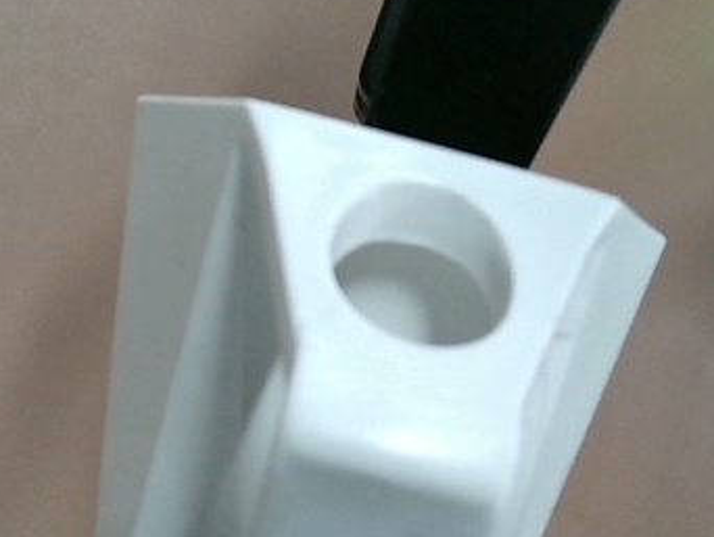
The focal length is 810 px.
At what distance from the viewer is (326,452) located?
82 mm

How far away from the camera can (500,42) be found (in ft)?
0.586

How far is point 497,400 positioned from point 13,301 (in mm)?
420

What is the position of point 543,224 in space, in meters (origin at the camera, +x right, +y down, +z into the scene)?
(0.022, -0.005, 0.099)

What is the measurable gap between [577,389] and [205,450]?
0.049m

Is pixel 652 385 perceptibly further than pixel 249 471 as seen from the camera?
Yes

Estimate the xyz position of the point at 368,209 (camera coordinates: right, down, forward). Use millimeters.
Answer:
(1, -6, 95)

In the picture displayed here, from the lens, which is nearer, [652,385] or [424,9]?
[424,9]

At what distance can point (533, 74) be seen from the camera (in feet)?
0.595

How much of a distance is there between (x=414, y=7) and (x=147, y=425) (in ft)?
0.373

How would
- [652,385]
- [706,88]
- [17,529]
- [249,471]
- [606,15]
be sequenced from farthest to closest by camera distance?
1. [706,88]
2. [652,385]
3. [17,529]
4. [606,15]
5. [249,471]

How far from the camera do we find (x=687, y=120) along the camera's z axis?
67.5 cm

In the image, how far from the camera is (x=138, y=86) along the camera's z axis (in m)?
0.495

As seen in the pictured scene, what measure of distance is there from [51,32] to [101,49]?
0.094 feet

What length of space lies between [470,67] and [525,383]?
0.351 feet

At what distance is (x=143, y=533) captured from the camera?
0.100 m

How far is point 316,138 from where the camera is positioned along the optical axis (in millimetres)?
95

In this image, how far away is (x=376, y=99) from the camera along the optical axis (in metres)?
0.188

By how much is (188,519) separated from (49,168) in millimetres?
415

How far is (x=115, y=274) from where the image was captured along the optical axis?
478 mm

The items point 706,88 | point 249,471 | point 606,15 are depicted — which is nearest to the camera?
point 249,471

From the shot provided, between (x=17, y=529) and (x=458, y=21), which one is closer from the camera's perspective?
(x=458, y=21)

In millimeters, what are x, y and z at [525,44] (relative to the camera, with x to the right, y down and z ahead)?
(35, -47, 178)
